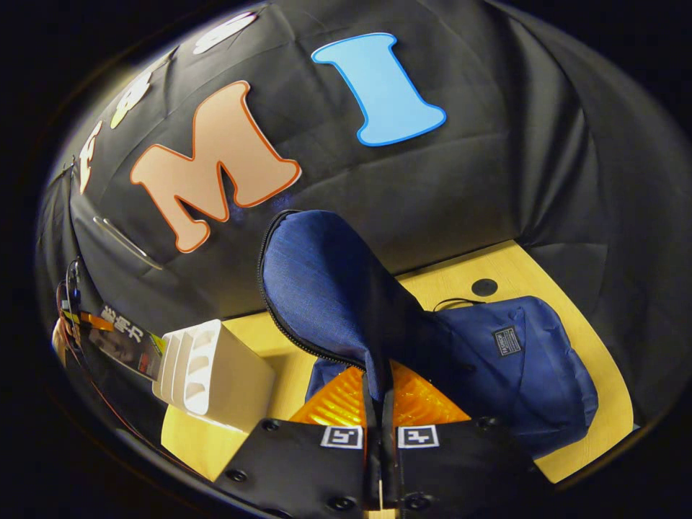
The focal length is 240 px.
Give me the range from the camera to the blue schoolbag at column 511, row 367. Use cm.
20.7 cm
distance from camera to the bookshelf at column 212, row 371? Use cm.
29.9 cm
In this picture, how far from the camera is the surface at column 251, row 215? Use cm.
44.3 cm
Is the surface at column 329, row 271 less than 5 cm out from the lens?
nope
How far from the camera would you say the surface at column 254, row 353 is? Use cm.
43.6 cm
